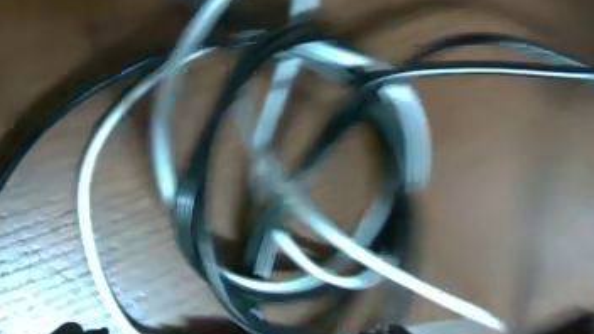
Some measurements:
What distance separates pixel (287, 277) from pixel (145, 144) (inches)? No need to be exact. about 3 in
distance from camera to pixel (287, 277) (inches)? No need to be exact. about 8 in
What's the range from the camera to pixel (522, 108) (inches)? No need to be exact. about 10 in
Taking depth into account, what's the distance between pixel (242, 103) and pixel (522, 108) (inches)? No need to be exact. about 5 in
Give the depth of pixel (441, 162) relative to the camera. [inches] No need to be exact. about 9 in
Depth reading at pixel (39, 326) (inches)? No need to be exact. about 6 in
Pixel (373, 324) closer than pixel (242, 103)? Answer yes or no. no
